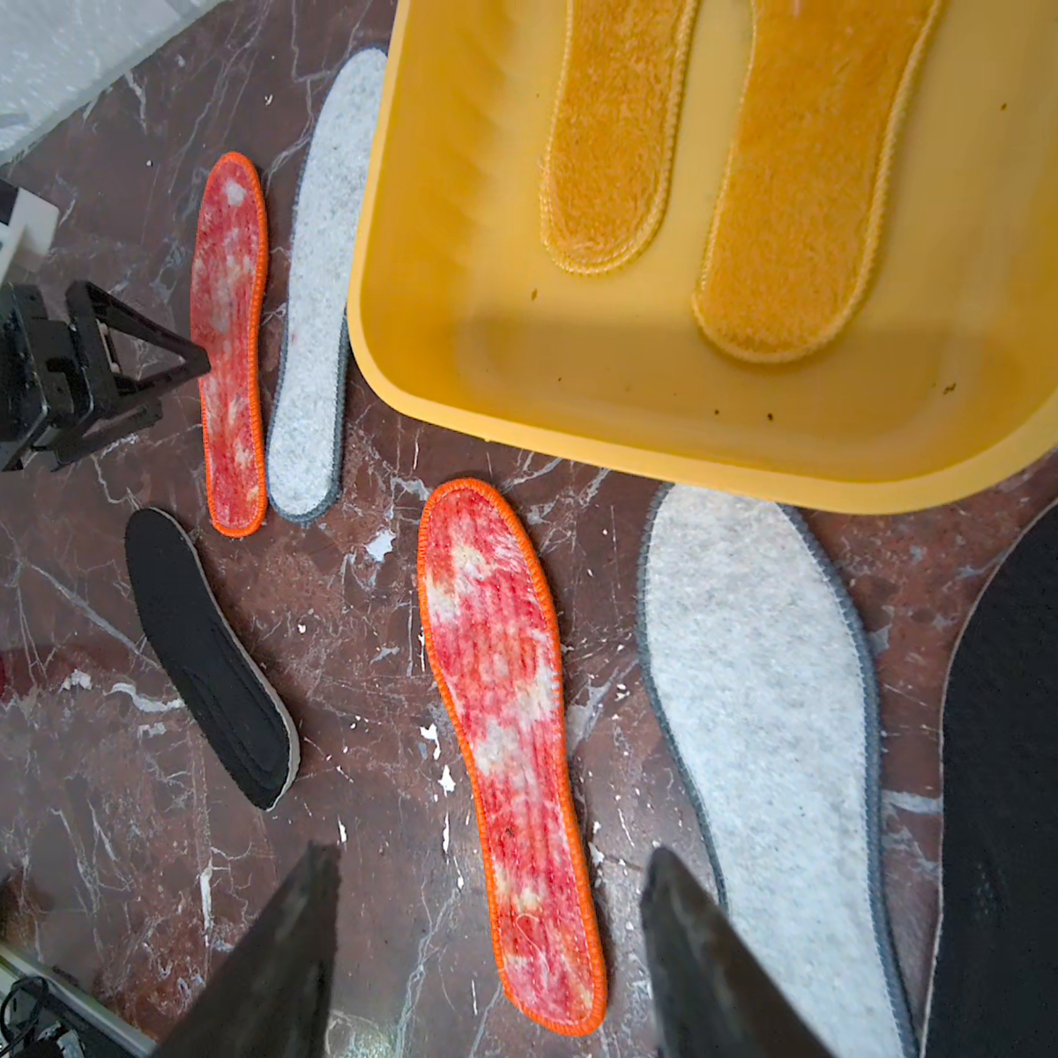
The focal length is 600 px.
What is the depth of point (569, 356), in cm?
28.0
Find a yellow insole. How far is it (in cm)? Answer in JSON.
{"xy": [629, 38], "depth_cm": 25.6}
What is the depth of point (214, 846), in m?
0.40
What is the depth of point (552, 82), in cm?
28.3
